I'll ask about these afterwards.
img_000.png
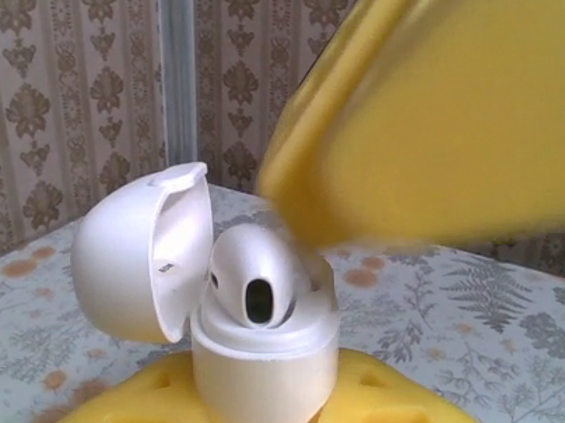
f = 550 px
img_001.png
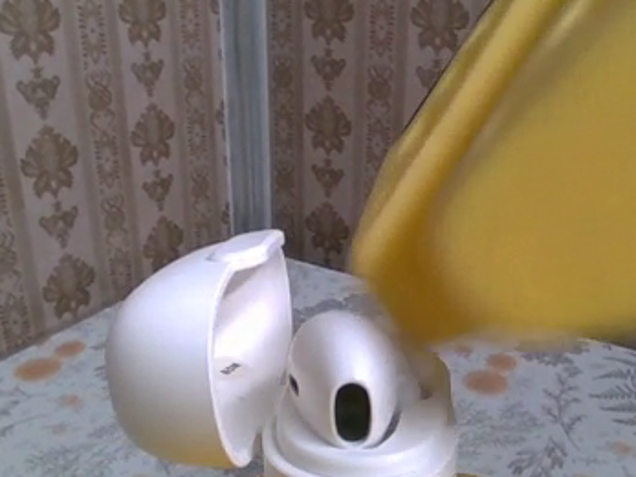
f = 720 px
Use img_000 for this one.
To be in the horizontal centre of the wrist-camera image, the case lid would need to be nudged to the right.
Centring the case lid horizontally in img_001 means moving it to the right.
